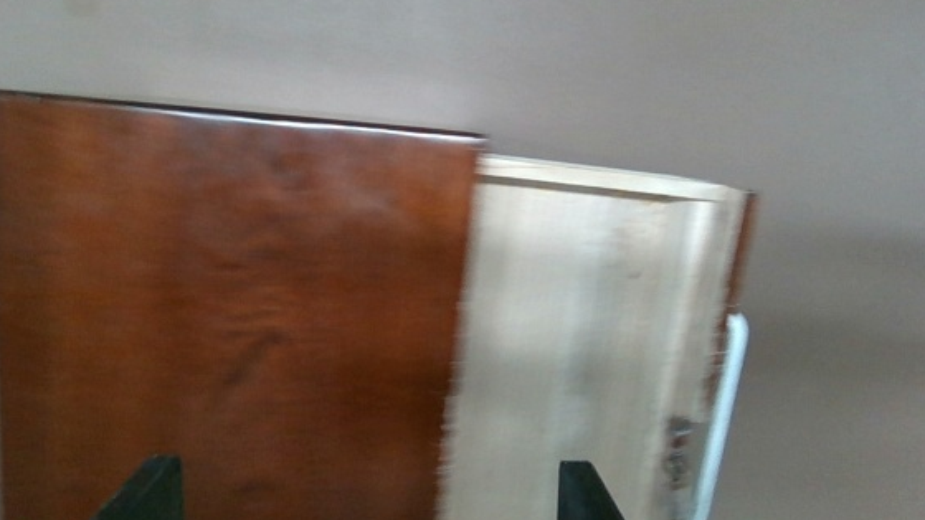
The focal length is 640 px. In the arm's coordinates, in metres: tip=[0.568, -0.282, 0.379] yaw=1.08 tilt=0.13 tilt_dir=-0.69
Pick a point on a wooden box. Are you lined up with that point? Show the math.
Wooden box: pixel (227, 344)
Where the gripper would land: (400, 281)
Gap right in the picture: about -0.094 m
Gap up in the picture: about -0.033 m
Picture right, in the arm's axes = (cos(yaw), sin(yaw)) = (cos(1.08), sin(1.08)) = (0.471, 0.882)
Picture up, in the arm's axes = (-sin(yaw), cos(yaw)) = (-0.882, 0.471)
Move = gap right * picture right + gap up * picture up = -0.094 * (0.471, 0.882) + (-0.033) * (-0.882, 0.471) = (-0.015, -0.098) m
Target = tip + move = (0.568, -0.282) + (-0.015, -0.098) = (0.553, -0.380) m
Distance to move = sqrt((-0.015)^2 + (-0.098)^2) = 0.099 m
Lined up (within 0.02 m)? 0.099 >= 0.02, so no
